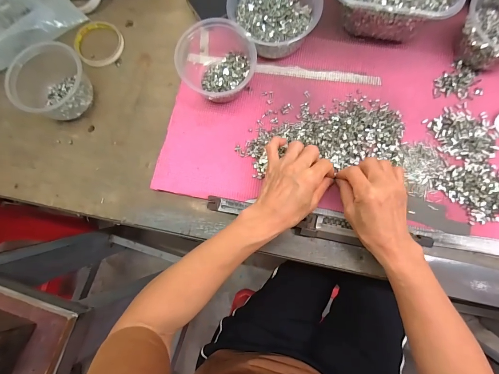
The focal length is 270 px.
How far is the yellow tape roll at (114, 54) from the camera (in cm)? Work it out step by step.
Edge pixels: (73, 44), (124, 44)
Actual size ≈ 8.9 cm
Size in the image = 124 - 73 = 51 px
Depth = focal length * actual size / size in the image = 270 * 8.9 / 51 = 47.1 cm
